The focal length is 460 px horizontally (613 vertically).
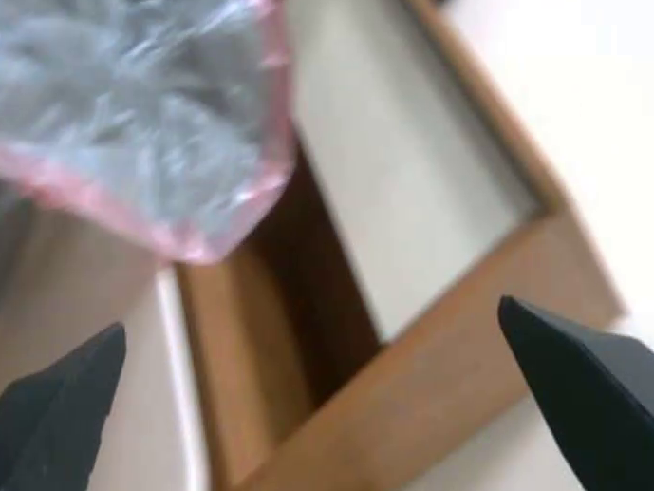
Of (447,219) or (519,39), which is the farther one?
(519,39)

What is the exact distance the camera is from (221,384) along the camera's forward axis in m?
0.576

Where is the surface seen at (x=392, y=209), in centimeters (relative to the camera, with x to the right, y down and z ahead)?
(6.0, -2.5, 44.1)

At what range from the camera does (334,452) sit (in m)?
0.518

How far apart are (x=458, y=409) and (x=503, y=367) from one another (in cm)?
7.0

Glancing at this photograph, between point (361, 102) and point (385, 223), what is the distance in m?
0.106

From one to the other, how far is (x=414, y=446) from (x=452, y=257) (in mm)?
272

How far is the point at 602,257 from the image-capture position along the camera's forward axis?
24.60 inches

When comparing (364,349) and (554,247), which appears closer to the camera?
(554,247)

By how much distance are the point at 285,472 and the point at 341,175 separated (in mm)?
252

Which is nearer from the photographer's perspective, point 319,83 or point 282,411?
point 319,83

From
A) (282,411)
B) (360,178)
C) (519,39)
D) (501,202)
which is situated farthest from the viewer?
(519,39)

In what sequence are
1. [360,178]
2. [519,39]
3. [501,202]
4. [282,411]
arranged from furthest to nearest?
[519,39] > [282,411] > [360,178] > [501,202]

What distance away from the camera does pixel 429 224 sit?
0.416 m

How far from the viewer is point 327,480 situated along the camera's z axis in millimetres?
564

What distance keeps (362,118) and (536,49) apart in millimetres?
396

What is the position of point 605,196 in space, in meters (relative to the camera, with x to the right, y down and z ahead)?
(0.357, -0.047, 0.638)

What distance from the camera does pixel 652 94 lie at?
0.634 meters

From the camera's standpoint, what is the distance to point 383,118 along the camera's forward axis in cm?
46.4

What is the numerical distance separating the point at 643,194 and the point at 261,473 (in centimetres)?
52.9

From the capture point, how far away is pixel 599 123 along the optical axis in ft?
2.176

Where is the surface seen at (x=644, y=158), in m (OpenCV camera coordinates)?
(0.393, -0.081, 0.622)

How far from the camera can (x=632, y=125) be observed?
63.8cm
